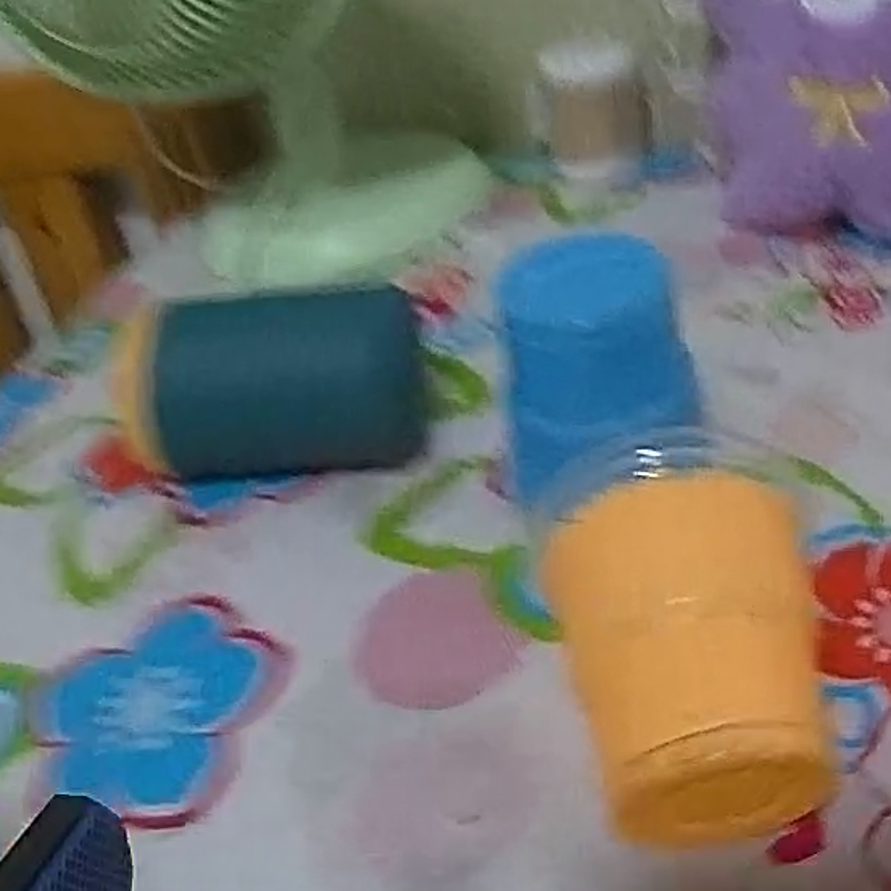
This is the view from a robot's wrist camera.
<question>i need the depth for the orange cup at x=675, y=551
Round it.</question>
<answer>9 in</answer>
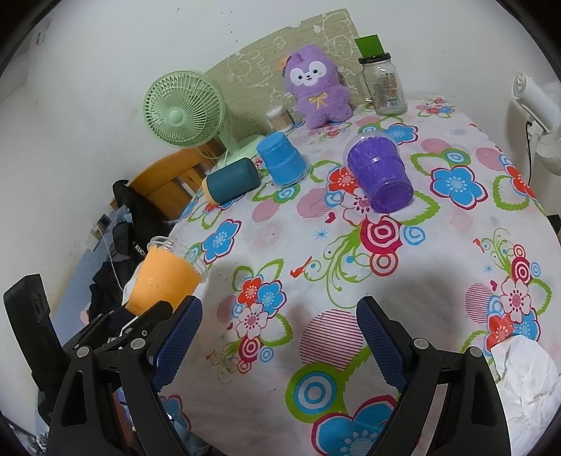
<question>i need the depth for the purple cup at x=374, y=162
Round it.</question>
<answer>8 in</answer>
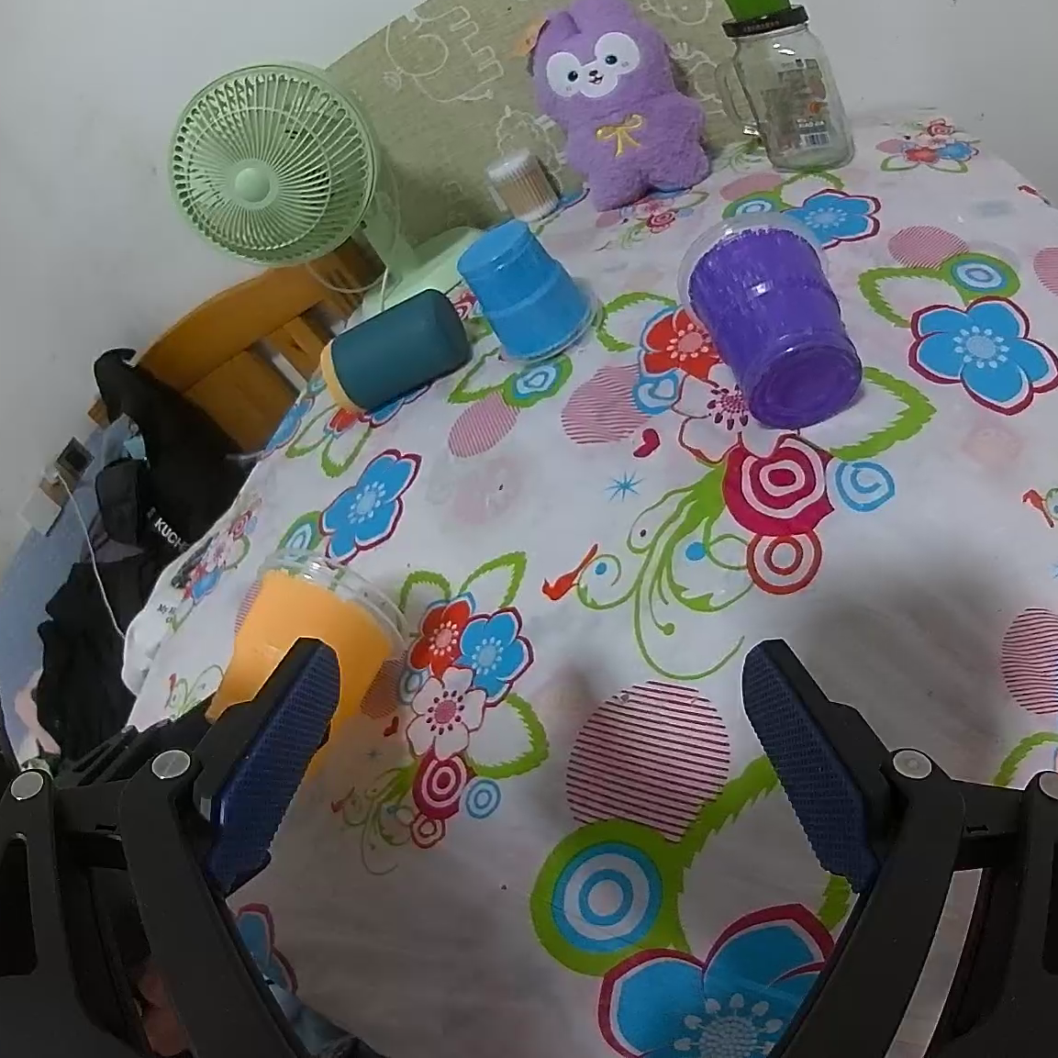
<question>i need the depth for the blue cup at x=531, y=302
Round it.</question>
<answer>13 in</answer>
